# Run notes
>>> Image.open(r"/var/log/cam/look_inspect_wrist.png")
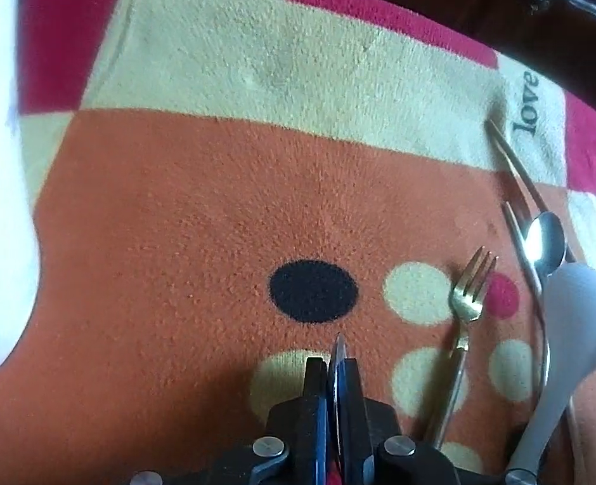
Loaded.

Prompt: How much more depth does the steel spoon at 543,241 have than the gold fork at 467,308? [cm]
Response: ~4 cm

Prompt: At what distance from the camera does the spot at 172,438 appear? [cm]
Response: ~11 cm

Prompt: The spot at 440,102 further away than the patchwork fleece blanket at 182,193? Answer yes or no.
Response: Yes

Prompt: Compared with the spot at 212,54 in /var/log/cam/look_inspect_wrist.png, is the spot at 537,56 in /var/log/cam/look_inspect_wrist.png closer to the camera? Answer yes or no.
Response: No

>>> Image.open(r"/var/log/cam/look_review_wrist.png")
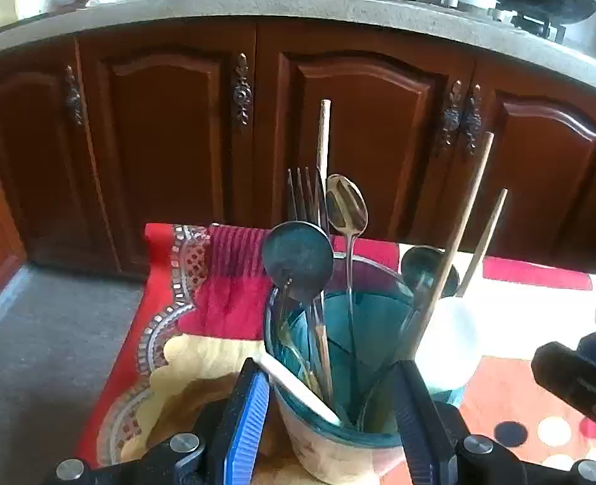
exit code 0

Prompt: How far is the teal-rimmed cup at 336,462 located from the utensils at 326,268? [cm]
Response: ~12 cm

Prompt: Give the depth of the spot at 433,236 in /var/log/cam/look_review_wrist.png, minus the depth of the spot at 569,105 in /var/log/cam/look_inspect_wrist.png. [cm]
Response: 58 cm

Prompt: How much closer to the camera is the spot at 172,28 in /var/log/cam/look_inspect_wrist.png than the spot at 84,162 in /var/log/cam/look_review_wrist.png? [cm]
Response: 65 cm

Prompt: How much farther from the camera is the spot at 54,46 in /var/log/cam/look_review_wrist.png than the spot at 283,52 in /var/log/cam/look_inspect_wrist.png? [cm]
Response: 46 cm

